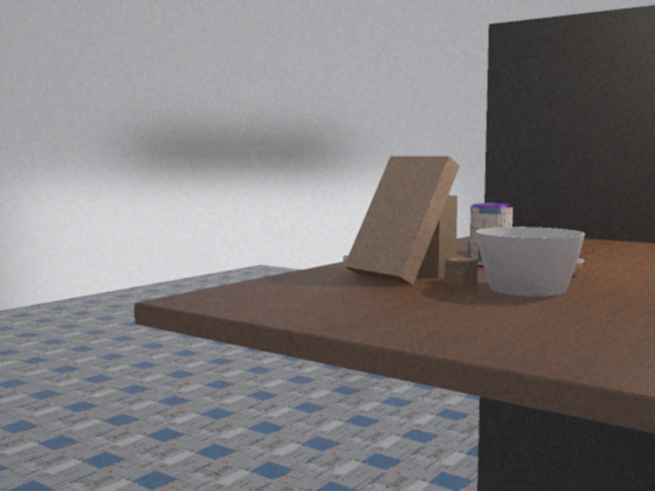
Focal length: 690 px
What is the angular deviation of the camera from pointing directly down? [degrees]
83 deg.
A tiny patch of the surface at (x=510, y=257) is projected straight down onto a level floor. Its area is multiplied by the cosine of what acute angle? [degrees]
76 deg.
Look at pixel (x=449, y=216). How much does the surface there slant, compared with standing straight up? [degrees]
0 deg.
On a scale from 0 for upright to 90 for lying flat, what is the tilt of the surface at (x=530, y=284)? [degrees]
18 deg.
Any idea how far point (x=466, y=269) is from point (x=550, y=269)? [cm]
14.1 centimeters.
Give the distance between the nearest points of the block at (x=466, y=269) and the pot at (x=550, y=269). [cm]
1.8 centimeters.
